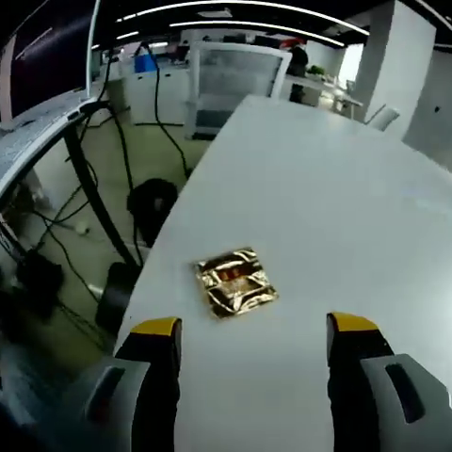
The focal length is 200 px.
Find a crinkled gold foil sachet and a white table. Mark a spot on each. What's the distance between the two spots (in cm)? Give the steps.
Crinkled gold foil sachet: pixel (236, 281), depth ≈ 17.9 cm
White table: pixel (345, 187), depth ≈ 32.1 cm
Offset across the image ≈ 21.1 cm
Depth offset = 32.1 - 17.9 = 14.2 cm
Distance = √(offset across the image² + depth offset²) = √(21.1² + 14.2²) = 25.4 cm
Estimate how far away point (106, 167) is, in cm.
146.8
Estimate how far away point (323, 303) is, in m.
0.176
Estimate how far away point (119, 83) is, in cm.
174.8
